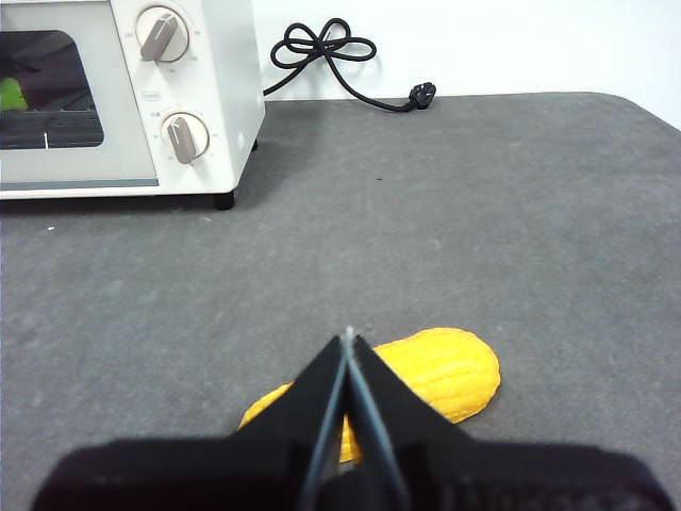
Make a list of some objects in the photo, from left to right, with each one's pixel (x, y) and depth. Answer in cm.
- green object: [12, 97]; 36.8 cm
- white toaster oven: [98, 97]; 36.7 cm
- black power cord: [420, 96]; 68.1 cm
- yellow plush corn: [453, 371]; 22.8 cm

